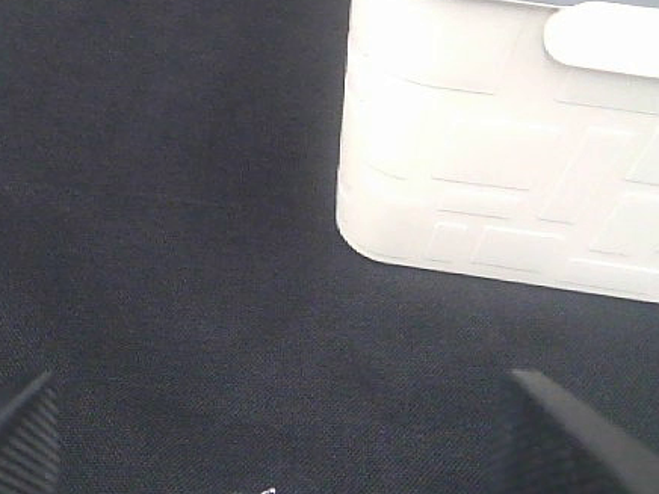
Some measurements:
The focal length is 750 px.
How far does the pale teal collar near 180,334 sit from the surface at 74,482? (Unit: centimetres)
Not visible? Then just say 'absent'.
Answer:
absent
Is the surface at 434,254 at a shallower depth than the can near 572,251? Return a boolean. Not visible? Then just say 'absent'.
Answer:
absent
